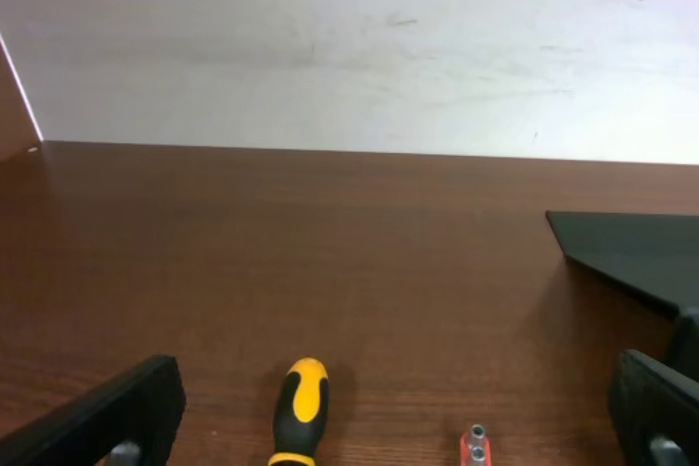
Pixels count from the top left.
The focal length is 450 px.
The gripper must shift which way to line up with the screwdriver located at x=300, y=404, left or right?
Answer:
Left
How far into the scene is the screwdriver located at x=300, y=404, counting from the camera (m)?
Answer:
0.25m
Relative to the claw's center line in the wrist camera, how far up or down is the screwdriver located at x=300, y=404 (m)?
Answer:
0.13m down
